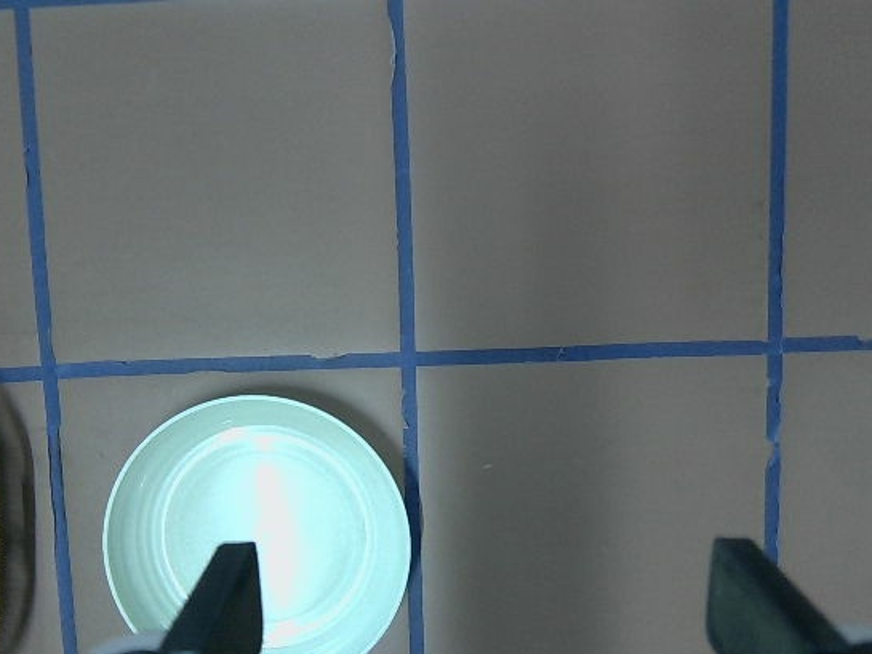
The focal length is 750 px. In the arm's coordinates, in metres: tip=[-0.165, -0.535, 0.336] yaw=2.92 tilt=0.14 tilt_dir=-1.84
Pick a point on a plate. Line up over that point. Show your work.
Plate: pixel (264, 470)
Where the gripper would land: (455, 406)
Gap right in the picture: about -0.125 m
Gap up in the picture: about -0.040 m
Picture right, in the arm's axes = (cos(yaw), sin(yaw)) = (cos(2.92), sin(2.92)) = (-0.976, 0.220)
Picture up, in the arm's axes = (-sin(yaw), cos(yaw)) = (-0.220, -0.976)
Move = gap right * picture right + gap up * picture up = -0.125 * (-0.976, 0.220) + (-0.040) * (-0.220, -0.976) = (0.131, 0.012) m
Goal = tip + move = (-0.165, -0.535) + (0.131, 0.012) = (-0.034, -0.523) m
Distance to move = sqrt(0.131^2 + 0.012^2) = 0.132 m
Lined up before the move (within 0.02 m)? 0.132 >= 0.02, so no
